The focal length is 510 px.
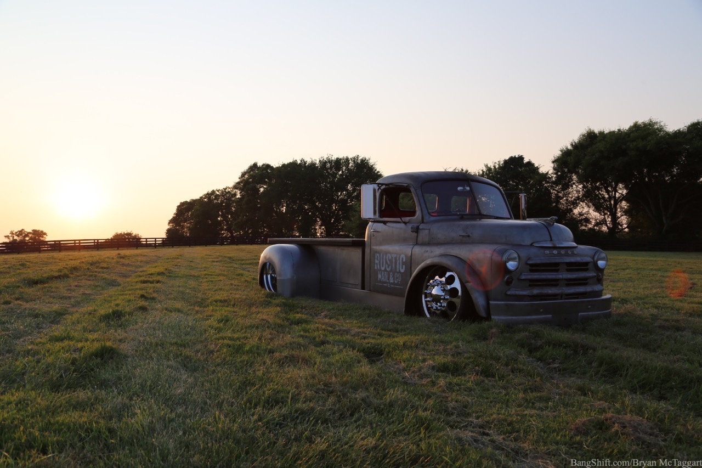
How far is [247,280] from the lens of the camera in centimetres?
1193

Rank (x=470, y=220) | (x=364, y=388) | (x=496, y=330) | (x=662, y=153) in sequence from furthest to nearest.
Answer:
(x=662, y=153)
(x=470, y=220)
(x=496, y=330)
(x=364, y=388)

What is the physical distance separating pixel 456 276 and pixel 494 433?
328cm

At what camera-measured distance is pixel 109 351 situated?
14.7ft

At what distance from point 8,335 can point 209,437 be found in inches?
158

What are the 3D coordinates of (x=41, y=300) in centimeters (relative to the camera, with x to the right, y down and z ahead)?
(-503, 109, 837)

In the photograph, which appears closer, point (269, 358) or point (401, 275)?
point (269, 358)

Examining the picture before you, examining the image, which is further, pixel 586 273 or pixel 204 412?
pixel 586 273

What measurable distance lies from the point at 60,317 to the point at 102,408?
4349mm

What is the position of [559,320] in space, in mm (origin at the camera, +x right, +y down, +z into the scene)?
(2339, 971, 5766)

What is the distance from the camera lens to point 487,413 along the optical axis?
3123 mm

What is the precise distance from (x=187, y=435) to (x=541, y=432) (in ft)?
6.25

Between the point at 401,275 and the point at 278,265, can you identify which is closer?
the point at 401,275

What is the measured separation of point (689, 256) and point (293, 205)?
39928 millimetres

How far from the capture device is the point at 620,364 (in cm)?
414

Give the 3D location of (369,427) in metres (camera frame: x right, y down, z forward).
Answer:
(0.10, 1.05, 2.80)

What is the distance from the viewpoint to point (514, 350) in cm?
455

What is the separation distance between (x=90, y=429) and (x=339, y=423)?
1.32m

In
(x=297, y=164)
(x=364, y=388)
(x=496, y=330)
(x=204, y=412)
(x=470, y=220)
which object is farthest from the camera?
(x=297, y=164)

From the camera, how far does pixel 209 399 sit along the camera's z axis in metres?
3.20

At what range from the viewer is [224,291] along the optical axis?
936 cm

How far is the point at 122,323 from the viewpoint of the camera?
607cm

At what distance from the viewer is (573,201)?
4497 centimetres
